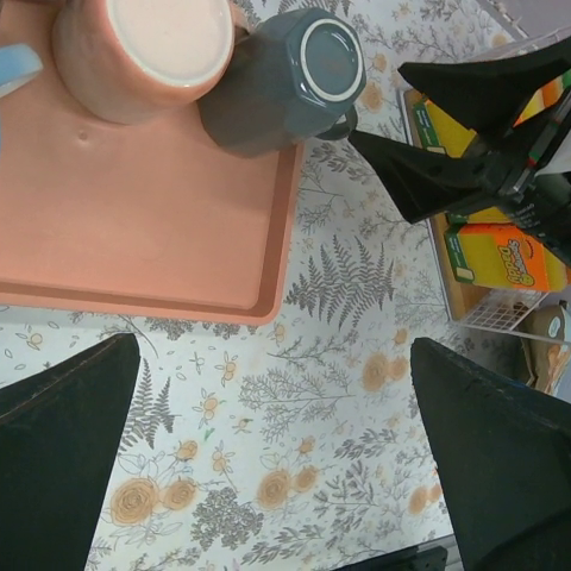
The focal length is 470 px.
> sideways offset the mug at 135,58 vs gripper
7.2 centimetres left
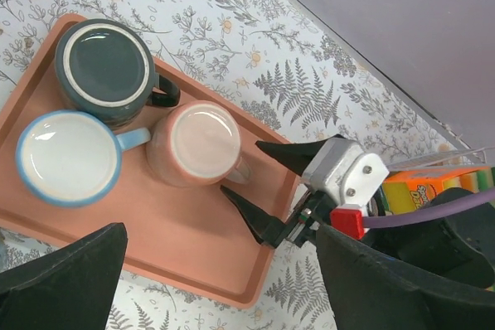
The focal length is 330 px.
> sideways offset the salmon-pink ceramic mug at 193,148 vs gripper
2.8 centimetres left
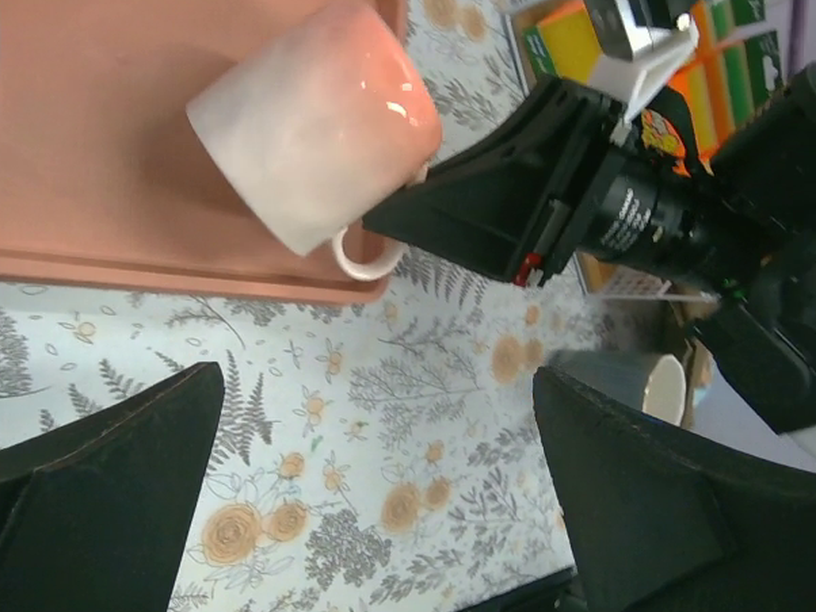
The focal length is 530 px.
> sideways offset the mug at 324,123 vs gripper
2.2 centimetres left
